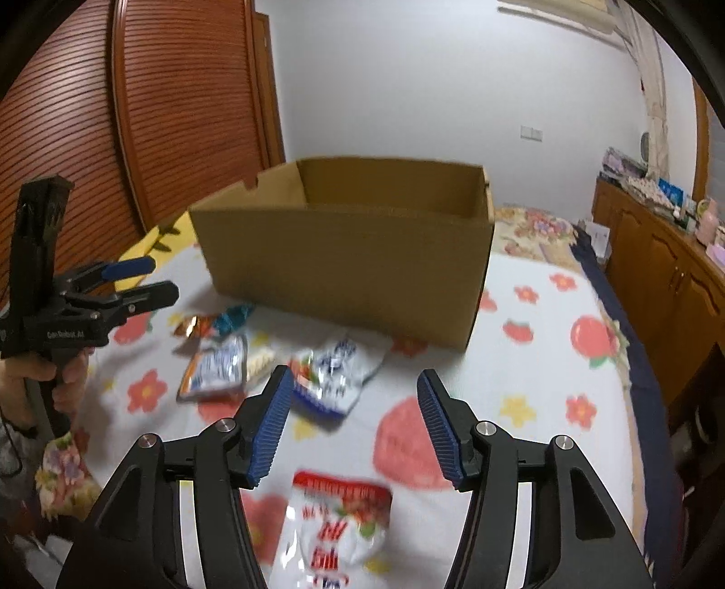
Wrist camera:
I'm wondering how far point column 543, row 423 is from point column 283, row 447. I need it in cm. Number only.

20

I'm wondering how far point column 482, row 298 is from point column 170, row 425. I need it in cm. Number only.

34

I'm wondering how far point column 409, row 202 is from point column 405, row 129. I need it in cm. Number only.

173

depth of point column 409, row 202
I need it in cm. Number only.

39

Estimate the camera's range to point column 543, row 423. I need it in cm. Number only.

16

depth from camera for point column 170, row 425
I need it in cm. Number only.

18

